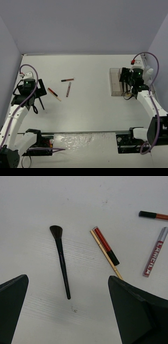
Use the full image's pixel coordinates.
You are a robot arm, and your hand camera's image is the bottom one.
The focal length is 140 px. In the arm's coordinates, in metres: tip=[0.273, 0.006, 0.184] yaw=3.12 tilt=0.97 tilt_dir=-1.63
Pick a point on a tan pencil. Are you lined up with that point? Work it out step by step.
Tan pencil: pixel (105, 253)
Spot straight below the gripper: (66, 276)
Offset right in the image: about 0.091 m
Offset up in the image: about 0.053 m
Image right, in the arm's axes = (cos(yaw), sin(yaw)) = (cos(3.12), sin(3.12)) = (-1.000, 0.022)
Image up, in the arm's axes = (-sin(yaw), cos(yaw)) = (-0.022, -1.000)
Move = offset right * image right + offset up * image up = 0.091 * (-1.000, 0.022) + 0.053 * (-0.022, -1.000) = (-0.092, -0.051) m
Goal = tip + move = (0.273, 0.006) + (-0.092, -0.051) = (0.181, -0.045) m
Length of the move = sqrt((-0.092)^2 + (-0.051)^2) = 0.105 m
Lined up (within 0.02 m)? 0.105 >= 0.02, so no
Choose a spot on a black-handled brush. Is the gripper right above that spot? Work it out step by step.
Black-handled brush: pixel (62, 261)
Spot straight below the gripper: (66, 276)
Offset right in the image: about -0.009 m
Offset up in the image: about 0.033 m
Image right, in the arm's axes = (cos(yaw), sin(yaw)) = (cos(3.12), sin(3.12)) = (-1.000, 0.022)
Image up, in the arm's axes = (-sin(yaw), cos(yaw)) = (-0.022, -1.000)
Move = offset right * image right + offset up * image up = -0.009 * (-1.000, 0.022) + 0.033 * (-0.022, -1.000) = (0.008, -0.033) m
Goal = tip + move = (0.273, 0.006) + (0.008, -0.033) = (0.281, -0.027) m
Length of the move = sqrt(0.008^2 + (-0.033)^2) = 0.034 m
Lined up (within 0.02 m)? 0.034 >= 0.02, so no
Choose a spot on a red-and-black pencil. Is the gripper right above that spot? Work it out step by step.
Red-and-black pencil: pixel (106, 246)
Spot straight below the gripper: (66, 276)
Offset right in the image: about 0.093 m
Offset up in the image: about 0.070 m
Image right, in the arm's axes = (cos(yaw), sin(yaw)) = (cos(3.12), sin(3.12)) = (-1.000, 0.022)
Image up, in the arm's axes = (-sin(yaw), cos(yaw)) = (-0.022, -1.000)
Move = offset right * image right + offset up * image up = 0.093 * (-1.000, 0.022) + 0.070 * (-0.022, -1.000) = (-0.095, -0.068) m
Goal = tip + move = (0.273, 0.006) + (-0.095, -0.068) = (0.178, -0.062) m
Length of the move = sqrt((-0.095)^2 + (-0.068)^2) = 0.117 m
Lined up (within 0.02 m)? 0.117 >= 0.02, so no
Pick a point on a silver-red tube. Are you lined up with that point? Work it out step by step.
Silver-red tube: pixel (154, 257)
Spot straight below the gripper: (66, 276)
Offset right in the image: about 0.209 m
Offset up in the image: about 0.045 m
Image right, in the arm's axes = (cos(yaw), sin(yaw)) = (cos(3.12), sin(3.12)) = (-1.000, 0.022)
Image up, in the arm's axes = (-sin(yaw), cos(yaw)) = (-0.022, -1.000)
Move = offset right * image right + offset up * image up = 0.209 * (-1.000, 0.022) + 0.045 * (-0.022, -1.000) = (-0.210, -0.040) m
Goal = tip + move = (0.273, 0.006) + (-0.210, -0.040) = (0.063, -0.034) m
Length of the move = sqrt((-0.210)^2 + (-0.040)^2) = 0.214 m
Lined up (within 0.02 m)? 0.214 >= 0.02, so no
